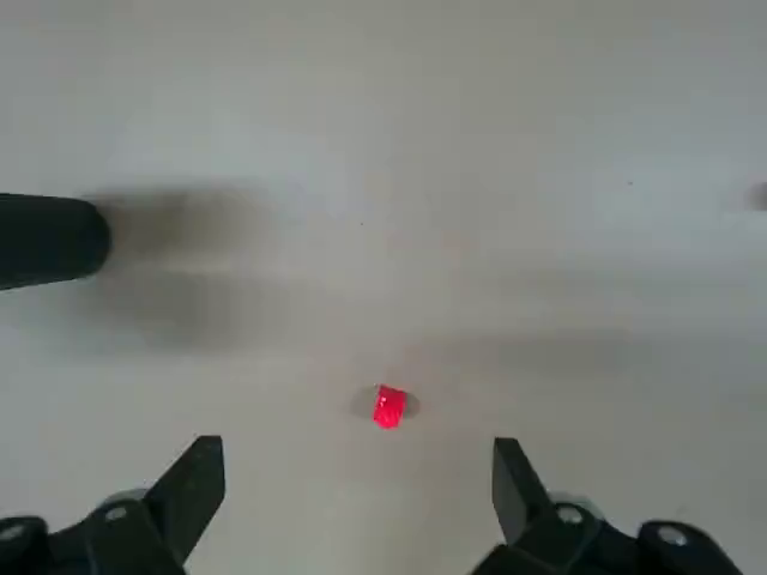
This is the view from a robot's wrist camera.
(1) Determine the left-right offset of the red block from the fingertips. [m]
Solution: right 0.010
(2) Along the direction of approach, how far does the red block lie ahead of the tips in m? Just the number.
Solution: 0.382
